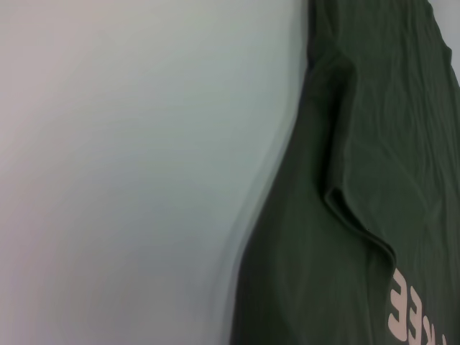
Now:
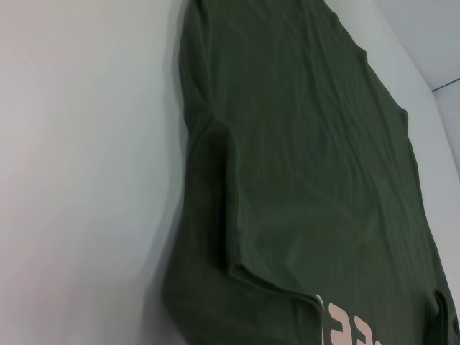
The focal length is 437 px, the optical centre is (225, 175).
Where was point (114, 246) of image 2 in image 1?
[245, 137]
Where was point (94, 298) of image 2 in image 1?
[227, 173]
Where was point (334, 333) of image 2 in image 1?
[394, 293]
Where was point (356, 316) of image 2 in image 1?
[412, 287]
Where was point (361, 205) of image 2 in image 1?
[429, 191]
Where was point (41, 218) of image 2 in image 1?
[199, 89]
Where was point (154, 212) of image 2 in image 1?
[275, 122]
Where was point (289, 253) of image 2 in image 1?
[369, 206]
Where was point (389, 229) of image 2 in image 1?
[448, 223]
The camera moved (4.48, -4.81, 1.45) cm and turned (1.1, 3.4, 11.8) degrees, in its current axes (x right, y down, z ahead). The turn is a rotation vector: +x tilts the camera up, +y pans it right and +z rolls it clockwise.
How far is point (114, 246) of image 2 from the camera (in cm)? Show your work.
Same point in image 1: (245, 137)
Lens distortion: small
Corrected for the turn = (245, 137) rotated by (-1.1, -3.4, -11.8) degrees = (212, 145)
Shift in y = 145 − 246 = -101 px
Pixels from centre = 145 − 175 = -30 px
Depth = (focal length × move down − pixels from centre × move ahead) ÷ shift = (437 × (-4.81) − (-30) × 1.45) ÷ (-101) = (-2101.97 − (-43.5)) ÷ (-101) = -2058.47 ÷ (-101) = 20.4 cm
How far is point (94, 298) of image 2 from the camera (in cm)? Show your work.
Same point in image 1: (227, 173)
Lens distortion: small
Corrected for the turn = (227, 173) rotated by (-1.1, -3.4, -11.8) degrees = (202, 184)
Shift in y = 184 − 298 = -114 px
Pixels from centre = 184 − 175 = 9 px
Depth = (focal length × move down − pixels from centre × move ahead) ÷ shift = (437 × (-4.81) − 9 × 1.45) ÷ (-114) = (-2101.97 − 13.05) ÷ (-114) = -2115.02 ÷ (-114) = 18.6 cm
